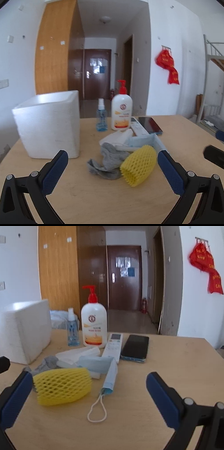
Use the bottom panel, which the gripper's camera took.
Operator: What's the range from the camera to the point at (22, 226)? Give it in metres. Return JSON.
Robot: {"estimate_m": 0.952}
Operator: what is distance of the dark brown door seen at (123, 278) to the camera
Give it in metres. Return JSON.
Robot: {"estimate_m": 3.790}
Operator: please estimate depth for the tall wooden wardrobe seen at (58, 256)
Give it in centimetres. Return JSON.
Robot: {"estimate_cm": 143.0}
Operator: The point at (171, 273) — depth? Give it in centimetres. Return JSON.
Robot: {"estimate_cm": 167.7}
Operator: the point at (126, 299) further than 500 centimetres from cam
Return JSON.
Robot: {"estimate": false}
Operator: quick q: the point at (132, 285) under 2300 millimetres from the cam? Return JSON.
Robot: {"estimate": false}
